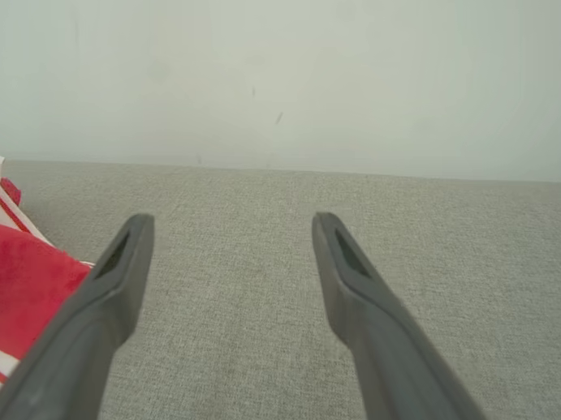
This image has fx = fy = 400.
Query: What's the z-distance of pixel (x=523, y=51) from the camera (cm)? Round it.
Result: Around 42 cm
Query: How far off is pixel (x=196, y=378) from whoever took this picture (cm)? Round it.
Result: Around 19 cm
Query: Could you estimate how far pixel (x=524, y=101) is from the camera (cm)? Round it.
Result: Around 45 cm
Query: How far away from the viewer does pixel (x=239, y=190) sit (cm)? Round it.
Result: Around 34 cm
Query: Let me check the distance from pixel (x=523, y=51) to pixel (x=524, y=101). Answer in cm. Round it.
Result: Around 6 cm
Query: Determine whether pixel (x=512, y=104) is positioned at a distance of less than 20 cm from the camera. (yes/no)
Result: No
